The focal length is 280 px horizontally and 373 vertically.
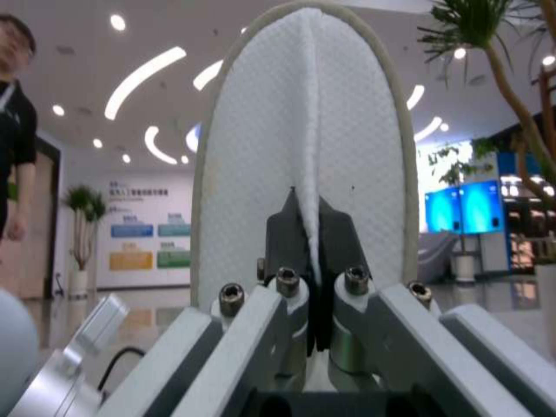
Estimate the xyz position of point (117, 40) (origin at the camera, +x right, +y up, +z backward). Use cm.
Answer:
(-210.2, 163.4, -361.6)

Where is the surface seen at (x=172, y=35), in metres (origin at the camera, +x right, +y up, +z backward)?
(-1.353, 1.656, -3.561)

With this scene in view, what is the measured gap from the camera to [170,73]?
413.7cm

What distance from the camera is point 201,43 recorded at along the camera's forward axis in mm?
3693

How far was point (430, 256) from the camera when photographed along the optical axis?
223.76 inches

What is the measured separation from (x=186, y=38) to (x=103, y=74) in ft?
4.919

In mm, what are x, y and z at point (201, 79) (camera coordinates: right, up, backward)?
(-1182, 1472, -4264)

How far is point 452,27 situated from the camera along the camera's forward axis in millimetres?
1773

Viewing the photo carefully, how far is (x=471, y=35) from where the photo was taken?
166.5 centimetres

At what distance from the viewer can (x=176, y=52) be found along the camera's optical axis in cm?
380.0

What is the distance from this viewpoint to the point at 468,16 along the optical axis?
1.617 m

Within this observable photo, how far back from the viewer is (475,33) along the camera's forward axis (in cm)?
164.1

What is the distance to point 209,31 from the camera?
3.536 metres
